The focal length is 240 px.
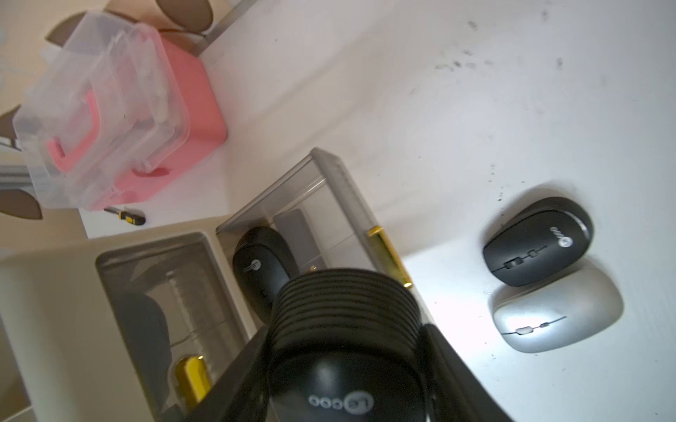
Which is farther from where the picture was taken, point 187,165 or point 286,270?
point 187,165

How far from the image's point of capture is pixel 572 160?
23.1cm

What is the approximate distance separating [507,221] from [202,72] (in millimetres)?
454

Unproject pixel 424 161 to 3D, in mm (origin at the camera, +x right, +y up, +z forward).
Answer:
(97, 51, 275)

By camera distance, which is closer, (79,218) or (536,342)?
(536,342)

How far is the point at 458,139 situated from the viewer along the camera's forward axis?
26.1 centimetres

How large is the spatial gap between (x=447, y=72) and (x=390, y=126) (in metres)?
0.078

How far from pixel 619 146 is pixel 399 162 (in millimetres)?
200

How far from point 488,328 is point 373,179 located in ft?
0.679

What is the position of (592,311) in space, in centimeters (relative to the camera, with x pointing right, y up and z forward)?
(23.5, -9.0, 22.1)

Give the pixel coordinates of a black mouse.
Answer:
[343,387]

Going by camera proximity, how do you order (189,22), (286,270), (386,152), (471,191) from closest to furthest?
(286,270), (471,191), (386,152), (189,22)

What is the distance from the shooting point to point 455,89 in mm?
260

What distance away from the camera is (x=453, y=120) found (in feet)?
0.859

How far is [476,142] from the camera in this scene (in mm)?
256

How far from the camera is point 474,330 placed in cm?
27.3

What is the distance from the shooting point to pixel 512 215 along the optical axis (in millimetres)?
251

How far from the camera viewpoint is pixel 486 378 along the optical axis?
0.898ft
